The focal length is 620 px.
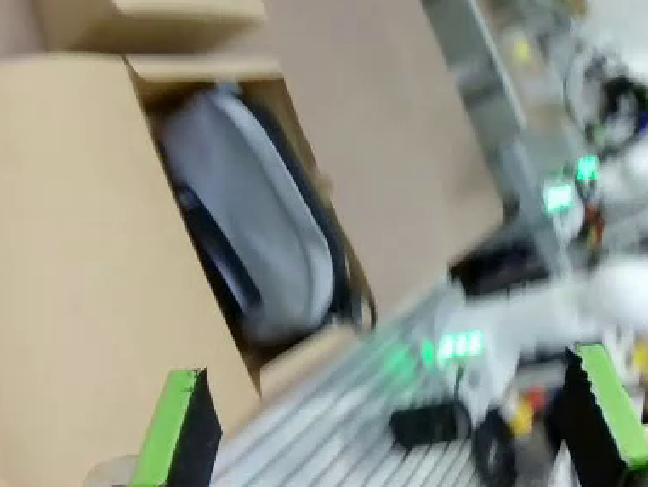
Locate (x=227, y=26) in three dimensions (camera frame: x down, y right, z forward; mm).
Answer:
(-186, -85, 506)

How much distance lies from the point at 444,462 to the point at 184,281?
0.733m

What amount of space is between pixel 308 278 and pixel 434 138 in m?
0.567

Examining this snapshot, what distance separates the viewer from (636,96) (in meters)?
0.871

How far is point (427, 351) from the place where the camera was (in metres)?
1.021

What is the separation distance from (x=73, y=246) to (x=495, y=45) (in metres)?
1.800

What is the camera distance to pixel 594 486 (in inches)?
4.34

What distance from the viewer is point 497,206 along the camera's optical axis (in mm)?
1110

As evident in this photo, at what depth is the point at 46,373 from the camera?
0.919 ft

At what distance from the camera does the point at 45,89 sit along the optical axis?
1.056ft

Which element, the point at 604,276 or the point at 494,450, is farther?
the point at 494,450

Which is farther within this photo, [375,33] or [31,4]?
[375,33]

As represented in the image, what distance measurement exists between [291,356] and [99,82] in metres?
0.225

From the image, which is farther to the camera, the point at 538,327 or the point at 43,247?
the point at 538,327

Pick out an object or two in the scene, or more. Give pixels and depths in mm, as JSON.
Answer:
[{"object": "box", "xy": [19, 261], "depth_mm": 288}]

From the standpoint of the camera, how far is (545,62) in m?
2.277

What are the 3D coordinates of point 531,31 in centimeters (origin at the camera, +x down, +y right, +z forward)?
(-83.9, 82.0, 225.5)

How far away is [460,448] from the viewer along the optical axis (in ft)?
3.313
